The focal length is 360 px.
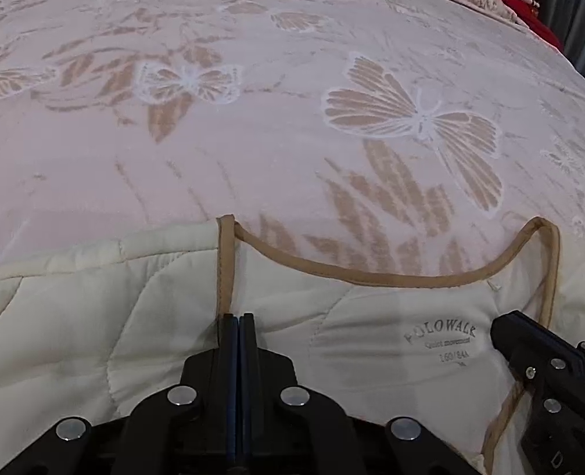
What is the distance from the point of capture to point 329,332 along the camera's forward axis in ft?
0.356

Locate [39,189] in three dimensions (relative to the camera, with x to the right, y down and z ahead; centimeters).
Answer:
(-10.0, -1.9, 11.5)

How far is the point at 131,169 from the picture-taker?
0.132 metres

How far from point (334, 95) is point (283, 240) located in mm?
118

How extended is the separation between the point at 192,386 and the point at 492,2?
1256 millimetres

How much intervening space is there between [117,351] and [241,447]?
49 millimetres

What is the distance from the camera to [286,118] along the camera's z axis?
174mm

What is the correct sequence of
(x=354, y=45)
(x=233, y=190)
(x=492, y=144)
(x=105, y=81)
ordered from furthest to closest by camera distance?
(x=354, y=45) > (x=492, y=144) > (x=105, y=81) > (x=233, y=190)

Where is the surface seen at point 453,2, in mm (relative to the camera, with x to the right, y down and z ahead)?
(464, -622, 744)

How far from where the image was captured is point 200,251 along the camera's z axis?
0.379 feet

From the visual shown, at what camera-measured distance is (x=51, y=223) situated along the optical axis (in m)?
0.108

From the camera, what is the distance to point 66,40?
0.201m

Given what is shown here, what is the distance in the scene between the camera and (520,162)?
0.214 m

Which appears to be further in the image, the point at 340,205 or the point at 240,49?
the point at 240,49

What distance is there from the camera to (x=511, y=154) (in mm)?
217

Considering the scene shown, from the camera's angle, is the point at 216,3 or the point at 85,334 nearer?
the point at 85,334

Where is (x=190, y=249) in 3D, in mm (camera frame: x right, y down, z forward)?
(-34, 4, 115)

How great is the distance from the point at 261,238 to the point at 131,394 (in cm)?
6.8

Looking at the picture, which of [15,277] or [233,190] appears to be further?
[233,190]

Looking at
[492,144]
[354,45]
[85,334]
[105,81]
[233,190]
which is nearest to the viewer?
[85,334]

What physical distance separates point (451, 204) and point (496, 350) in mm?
73

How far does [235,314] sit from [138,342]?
31 millimetres

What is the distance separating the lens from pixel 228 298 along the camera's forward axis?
0.110 metres
